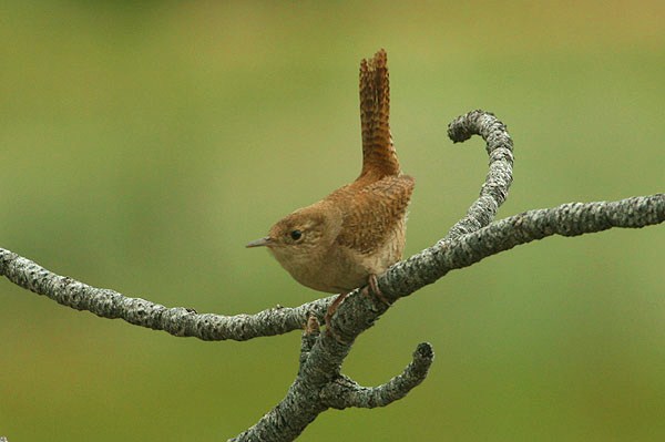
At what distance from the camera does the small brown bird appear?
The depth is 531 mm.
